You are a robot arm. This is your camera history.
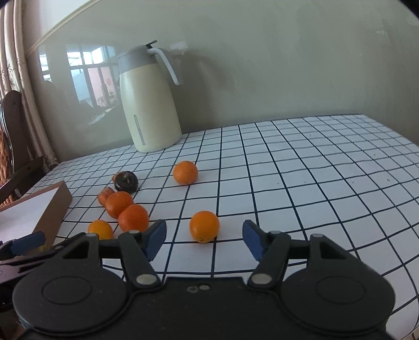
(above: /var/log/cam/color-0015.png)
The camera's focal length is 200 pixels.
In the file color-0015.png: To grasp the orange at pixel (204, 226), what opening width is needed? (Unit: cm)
3.1
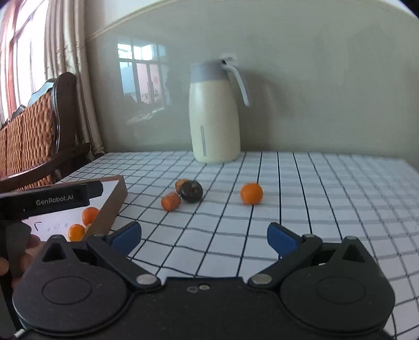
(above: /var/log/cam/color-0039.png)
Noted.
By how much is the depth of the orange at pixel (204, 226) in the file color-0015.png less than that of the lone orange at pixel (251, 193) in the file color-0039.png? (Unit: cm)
12.6
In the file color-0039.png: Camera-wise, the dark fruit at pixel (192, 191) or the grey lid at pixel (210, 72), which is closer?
dark fruit
